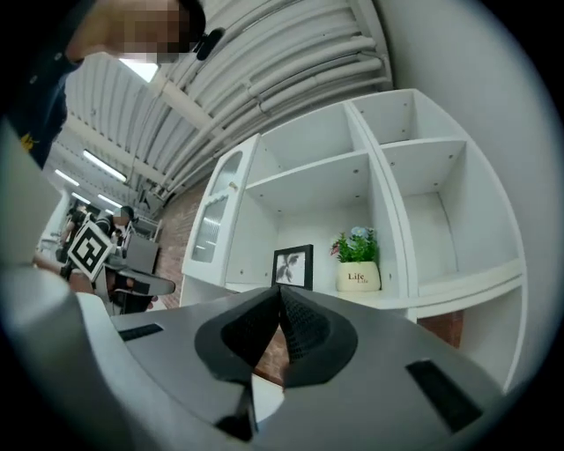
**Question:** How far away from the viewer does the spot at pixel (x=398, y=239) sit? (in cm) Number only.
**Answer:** 17.8

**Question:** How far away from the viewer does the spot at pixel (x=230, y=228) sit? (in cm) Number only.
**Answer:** 38.5

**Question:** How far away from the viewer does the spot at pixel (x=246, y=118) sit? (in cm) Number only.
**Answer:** 98.5

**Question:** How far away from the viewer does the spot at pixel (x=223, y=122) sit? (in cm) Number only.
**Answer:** 112.5

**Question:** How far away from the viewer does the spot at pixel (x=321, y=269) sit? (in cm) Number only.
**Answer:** 44.4

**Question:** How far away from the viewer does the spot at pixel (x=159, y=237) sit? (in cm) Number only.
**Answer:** 216.9

